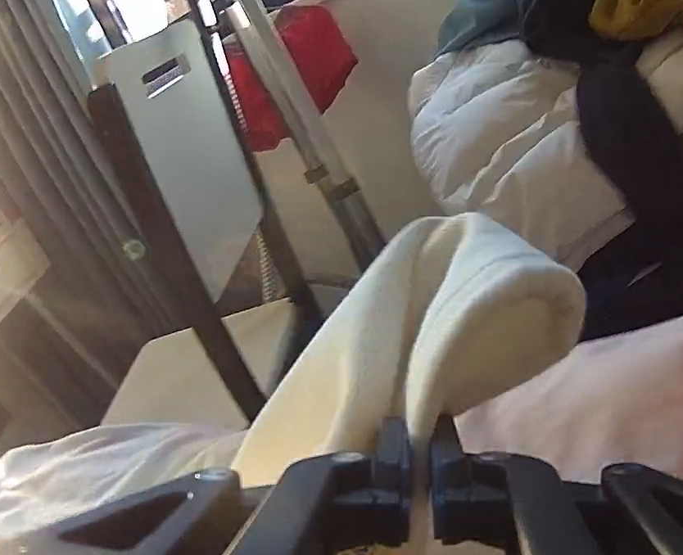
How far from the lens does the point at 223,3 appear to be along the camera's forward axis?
97.2 cm

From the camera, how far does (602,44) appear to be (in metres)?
0.767

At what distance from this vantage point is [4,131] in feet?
4.783

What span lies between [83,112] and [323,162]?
715 millimetres

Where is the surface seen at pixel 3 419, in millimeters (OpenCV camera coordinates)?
(-1086, 439, 1687)

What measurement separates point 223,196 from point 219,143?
89 millimetres

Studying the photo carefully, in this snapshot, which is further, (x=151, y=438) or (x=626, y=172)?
(x=626, y=172)

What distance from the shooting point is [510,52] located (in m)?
0.903

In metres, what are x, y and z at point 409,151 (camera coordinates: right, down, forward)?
(0.146, -0.276, 1.301)

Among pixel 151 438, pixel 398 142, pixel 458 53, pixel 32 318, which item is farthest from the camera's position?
pixel 32 318

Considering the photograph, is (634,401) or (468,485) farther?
(634,401)

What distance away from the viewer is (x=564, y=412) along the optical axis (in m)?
0.275

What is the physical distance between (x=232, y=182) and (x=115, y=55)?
30.4cm

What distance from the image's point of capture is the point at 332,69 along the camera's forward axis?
119.1 centimetres

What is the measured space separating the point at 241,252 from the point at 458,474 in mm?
808

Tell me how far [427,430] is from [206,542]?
5.8 cm

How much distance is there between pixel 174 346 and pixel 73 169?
642 millimetres

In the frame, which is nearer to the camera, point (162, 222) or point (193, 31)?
point (162, 222)

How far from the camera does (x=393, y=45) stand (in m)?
1.232

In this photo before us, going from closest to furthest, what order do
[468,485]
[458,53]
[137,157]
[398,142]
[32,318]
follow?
[468,485] → [137,157] → [458,53] → [398,142] → [32,318]

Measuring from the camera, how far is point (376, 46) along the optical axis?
4.069 feet

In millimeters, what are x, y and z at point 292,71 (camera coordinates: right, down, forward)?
(-91, -362, 1032)

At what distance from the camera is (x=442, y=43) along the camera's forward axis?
1061 mm
